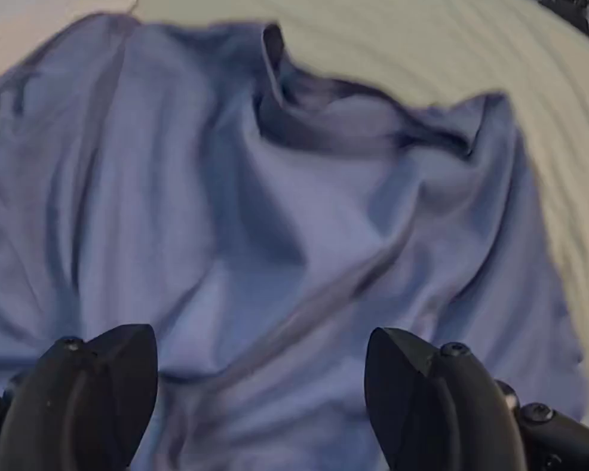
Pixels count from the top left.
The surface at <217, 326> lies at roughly 0.152 m from the camera.
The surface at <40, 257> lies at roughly 0.153 m from the camera.
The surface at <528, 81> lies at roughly 0.348 m from the camera.
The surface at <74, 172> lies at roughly 0.171 m from the camera.
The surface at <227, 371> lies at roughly 0.145 m from the camera.
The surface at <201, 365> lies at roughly 0.143 m from the camera.
